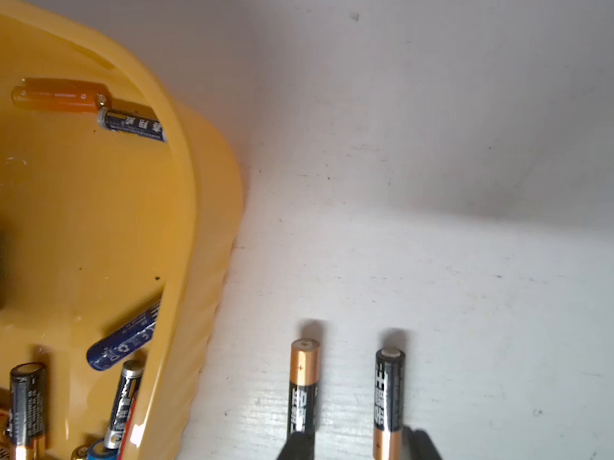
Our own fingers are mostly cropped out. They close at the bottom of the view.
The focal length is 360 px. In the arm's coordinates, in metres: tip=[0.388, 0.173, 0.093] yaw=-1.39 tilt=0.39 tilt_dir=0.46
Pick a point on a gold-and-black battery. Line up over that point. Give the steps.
Gold-and-black battery: at (390, 360)
Going straight down, the gripper lands at: (372, 341)
Error right in the image ≈ 0.008 m
Error up in the image ≈ -0.004 m
Image right, in the arm's axes = (cos(yaw), sin(yaw)) = (cos(-1.39), sin(-1.39)) = (0.180, -0.984)
Image up, in the arm's axes = (-sin(yaw), cos(yaw)) = (0.984, 0.180)
Move = error right × image right + error up × image up = 0.008 × (0.180, -0.984) + (-0.004) × (0.984, 0.180) = (-0.002, -0.009) m
New position = tip + move = (0.388, 0.173) + (-0.002, -0.009) = (0.386, 0.164) m
Length of the move = √((-0.002)² + (-0.009)²) = 0.009 m
Lined up before the move (within 0.02 m)? 0.009 < 0.02, so yes
